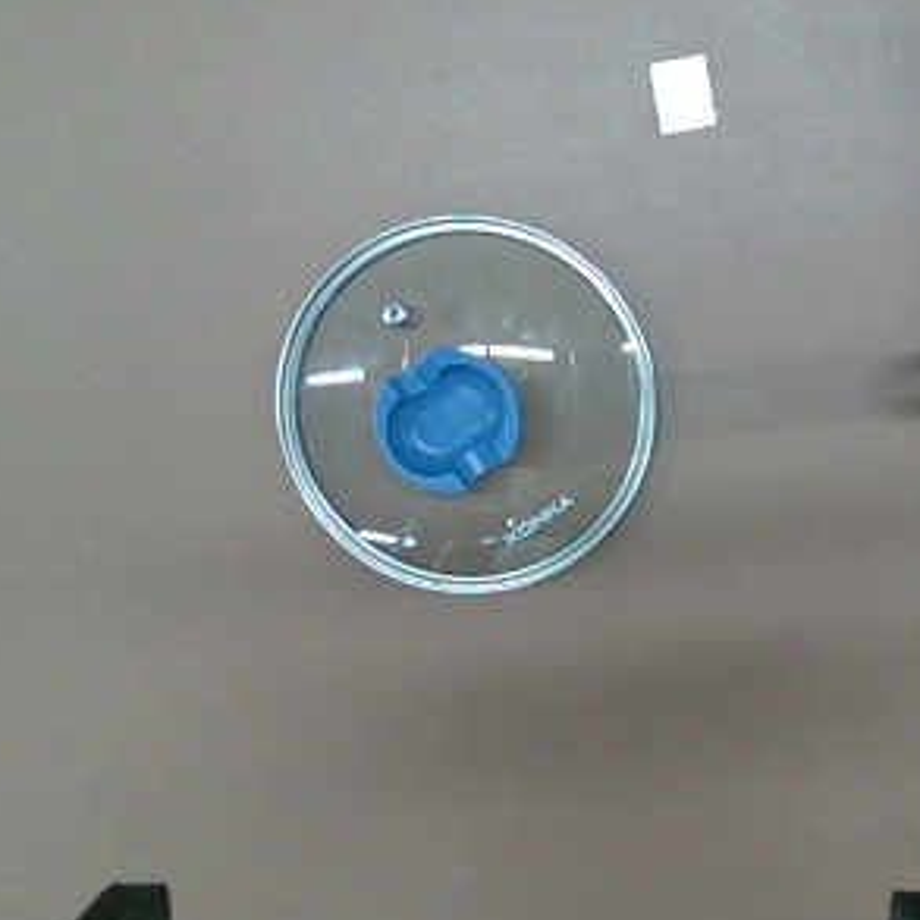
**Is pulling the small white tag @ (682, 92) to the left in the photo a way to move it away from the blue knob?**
no

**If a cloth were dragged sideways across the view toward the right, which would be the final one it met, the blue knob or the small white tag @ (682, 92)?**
the small white tag

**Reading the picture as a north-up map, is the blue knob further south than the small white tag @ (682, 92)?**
yes

